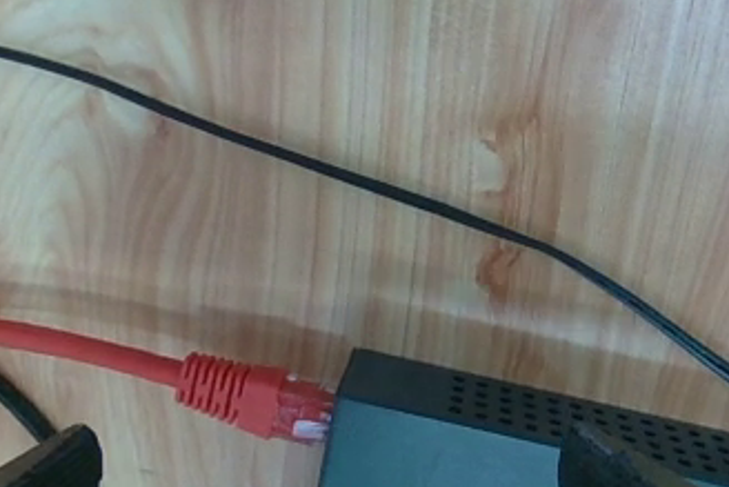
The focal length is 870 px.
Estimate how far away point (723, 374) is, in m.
0.174
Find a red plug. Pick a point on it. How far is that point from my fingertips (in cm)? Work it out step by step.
Where the fingertips would meet: pixel (330, 452), depth ≈ 14.9 cm
Red plug: pixel (265, 403), depth ≈ 17.8 cm
Forward = object depth - fingertip depth = 17.8 - 14.9 = 2.9 cm
Right of the fingertips ≈ -1.4 cm
Down from the fingertips ≈ -0.6 cm
Total distance = sqrt(forward^2 + right^2 + down^2) = sqrt(2.9^2 + (-1.4)^2 + (-0.6)^2) = 3.3 cm
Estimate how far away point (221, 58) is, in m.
0.171
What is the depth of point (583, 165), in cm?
16.7
